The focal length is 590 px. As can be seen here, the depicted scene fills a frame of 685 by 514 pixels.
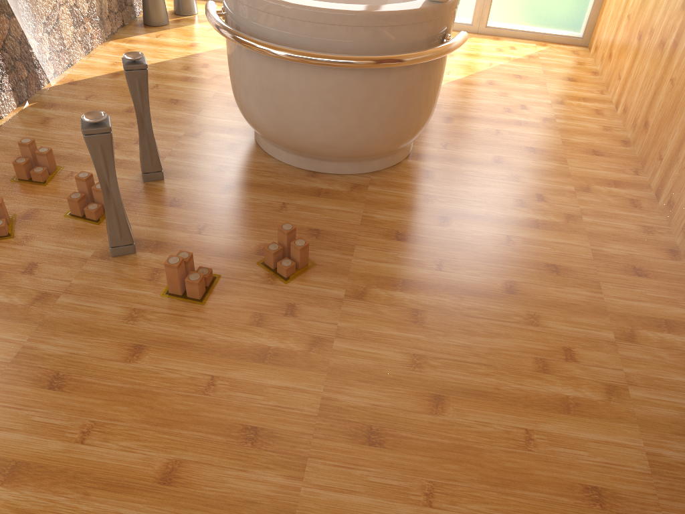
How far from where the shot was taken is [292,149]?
2.31 meters

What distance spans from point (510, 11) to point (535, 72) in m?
0.62

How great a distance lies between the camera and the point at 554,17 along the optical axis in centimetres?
372

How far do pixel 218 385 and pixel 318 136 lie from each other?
101 cm

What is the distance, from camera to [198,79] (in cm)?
300

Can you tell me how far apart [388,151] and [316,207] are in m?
0.37

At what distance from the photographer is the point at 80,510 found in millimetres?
1292

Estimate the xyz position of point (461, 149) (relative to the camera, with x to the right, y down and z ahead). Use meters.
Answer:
(0.53, -0.48, 2.63)

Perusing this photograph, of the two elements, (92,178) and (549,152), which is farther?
(549,152)

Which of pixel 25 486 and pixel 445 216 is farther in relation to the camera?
pixel 445 216

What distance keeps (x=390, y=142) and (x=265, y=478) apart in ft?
4.39

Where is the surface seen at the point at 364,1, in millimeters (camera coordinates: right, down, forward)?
(123, -1453, 3370)

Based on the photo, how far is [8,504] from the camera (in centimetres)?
129

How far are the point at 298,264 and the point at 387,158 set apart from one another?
74 cm

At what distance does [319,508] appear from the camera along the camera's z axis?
1329 millimetres

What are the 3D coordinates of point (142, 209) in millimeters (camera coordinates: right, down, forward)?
(-718, -170, 2134)

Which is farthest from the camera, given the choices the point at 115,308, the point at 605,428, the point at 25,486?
the point at 115,308

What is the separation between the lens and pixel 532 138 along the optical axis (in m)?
2.75

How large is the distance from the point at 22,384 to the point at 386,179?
148cm

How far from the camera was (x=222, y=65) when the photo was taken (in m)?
3.15

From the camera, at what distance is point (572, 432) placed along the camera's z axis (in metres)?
1.53

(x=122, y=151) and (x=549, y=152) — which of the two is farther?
(x=549, y=152)

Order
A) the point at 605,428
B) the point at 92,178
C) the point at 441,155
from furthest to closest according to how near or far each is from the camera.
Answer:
1. the point at 441,155
2. the point at 92,178
3. the point at 605,428
